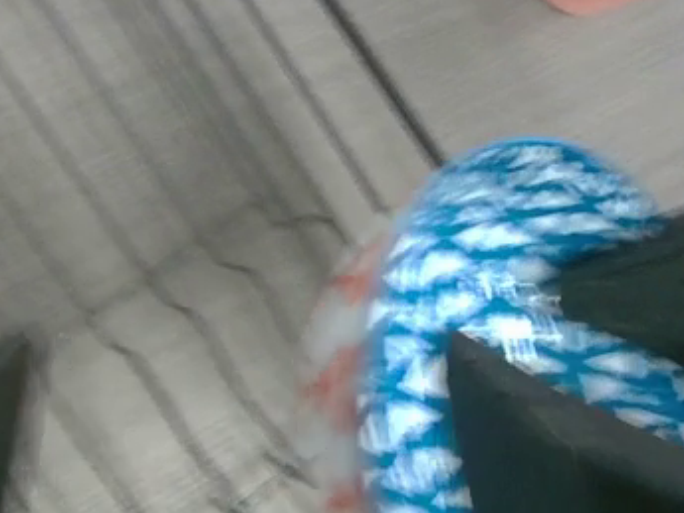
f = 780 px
The spot at pixel [149, 167] appears at a camera distance of 352 millimetres.
From the lens, the spot at pixel [161, 470] is about 349 millimetres away.
In camera coordinates, the spot at pixel [276, 153] has a depth of 375 millimetres.
In this image, the depth of the spot at pixel [167, 232] is roughly 354 millimetres.
From where the picture was taken, the spot at pixel [197, 460] is about 356 millimetres away.
The depth of the spot at pixel [292, 34] is 381 millimetres.
From the lens, the spot at pixel [92, 256] is about 341 millimetres away.
